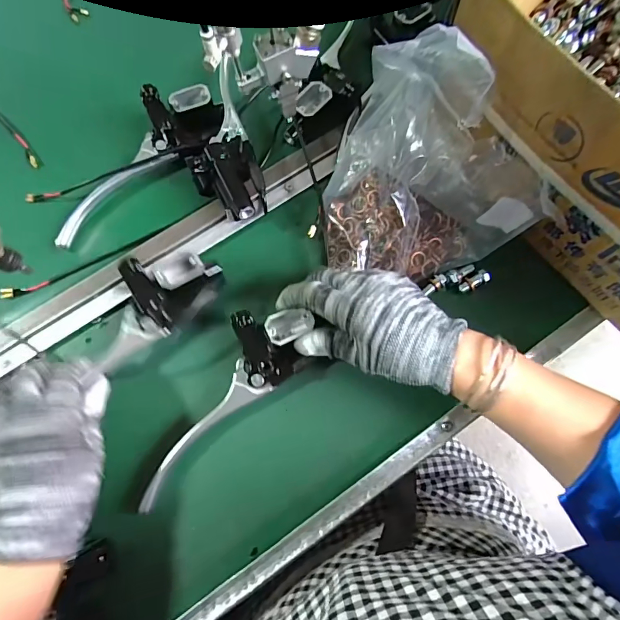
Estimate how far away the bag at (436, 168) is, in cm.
34.0
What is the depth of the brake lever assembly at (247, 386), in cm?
34.6
